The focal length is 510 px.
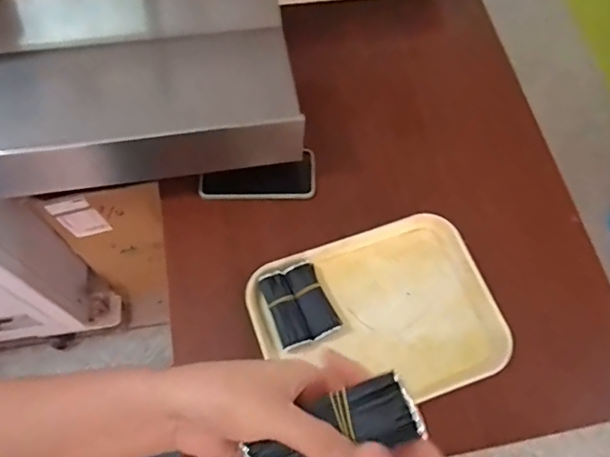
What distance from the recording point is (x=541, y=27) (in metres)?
1.82

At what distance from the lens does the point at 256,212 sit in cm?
75.2

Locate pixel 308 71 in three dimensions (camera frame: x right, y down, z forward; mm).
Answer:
(6, -254, 830)

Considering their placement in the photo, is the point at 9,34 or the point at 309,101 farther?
the point at 309,101

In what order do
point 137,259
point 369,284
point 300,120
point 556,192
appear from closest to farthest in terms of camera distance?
point 300,120
point 369,284
point 556,192
point 137,259

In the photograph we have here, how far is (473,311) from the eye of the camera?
67.5 centimetres

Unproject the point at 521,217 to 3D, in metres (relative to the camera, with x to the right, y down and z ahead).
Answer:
(0.332, -0.017, 0.787)

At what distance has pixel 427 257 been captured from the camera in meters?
0.71

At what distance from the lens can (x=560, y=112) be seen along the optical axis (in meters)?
1.87

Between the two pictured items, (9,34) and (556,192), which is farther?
(556,192)

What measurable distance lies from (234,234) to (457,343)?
0.34 meters

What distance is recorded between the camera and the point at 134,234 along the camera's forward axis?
1.09 m

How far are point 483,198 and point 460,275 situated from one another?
173mm

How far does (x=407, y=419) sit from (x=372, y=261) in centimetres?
43.2

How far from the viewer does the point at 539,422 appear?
2.119ft

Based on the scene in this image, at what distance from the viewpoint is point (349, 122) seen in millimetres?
833

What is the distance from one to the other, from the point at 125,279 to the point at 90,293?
101 millimetres

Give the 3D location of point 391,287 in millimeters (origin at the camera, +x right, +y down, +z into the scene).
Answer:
(118, 80, 696)

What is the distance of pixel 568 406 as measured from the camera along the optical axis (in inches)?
25.79

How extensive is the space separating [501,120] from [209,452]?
2.316 ft

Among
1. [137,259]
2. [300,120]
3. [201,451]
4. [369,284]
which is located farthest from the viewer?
[137,259]

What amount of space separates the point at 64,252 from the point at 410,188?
0.73m
